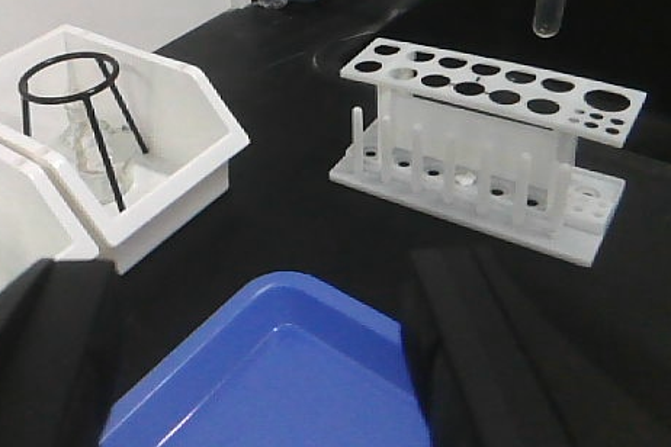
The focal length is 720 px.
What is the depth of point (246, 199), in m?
0.63
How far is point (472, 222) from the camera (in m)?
0.57
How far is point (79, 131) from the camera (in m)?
0.60
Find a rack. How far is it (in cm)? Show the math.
Location: (491, 111)
Edge pixels: (461, 222), (498, 61)
Size in pixels = √((498 − 461)² + (222 − 61)²) = 165 px
Actual size ≈ 13.5 cm
Distance = focal length × actual size / size in pixels = 720 × 13.5 / 165 = 58.9 cm
